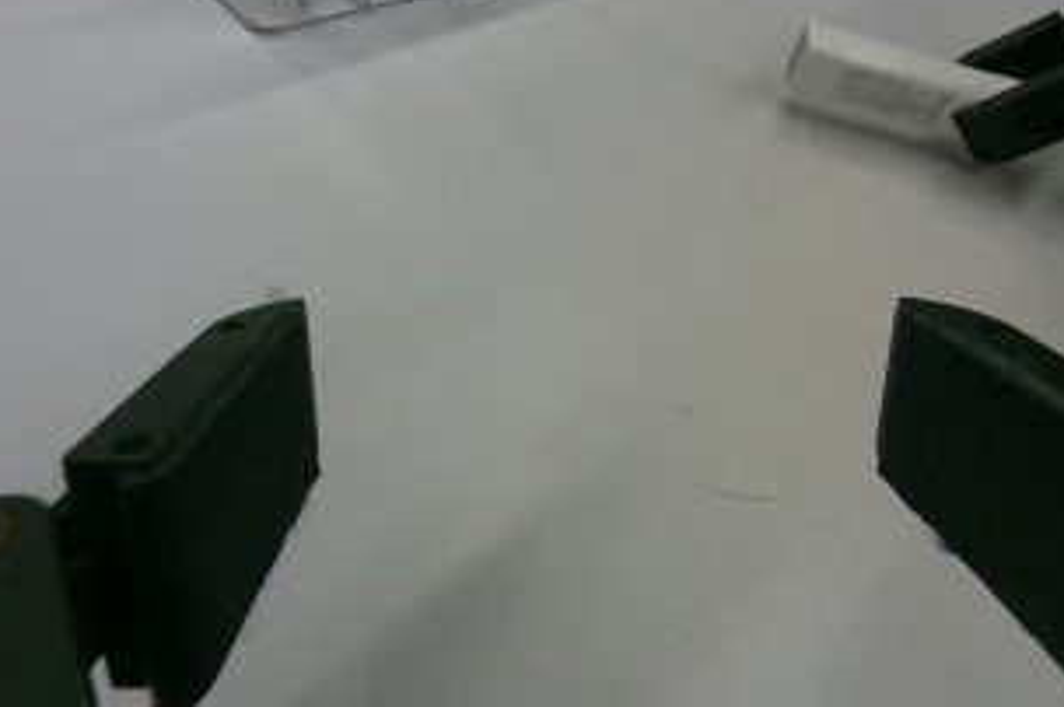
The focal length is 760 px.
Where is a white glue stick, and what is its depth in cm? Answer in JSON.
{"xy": [869, 85], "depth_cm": 27.2}
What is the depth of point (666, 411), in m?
0.179
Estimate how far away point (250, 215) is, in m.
0.199
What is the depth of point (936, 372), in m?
0.087
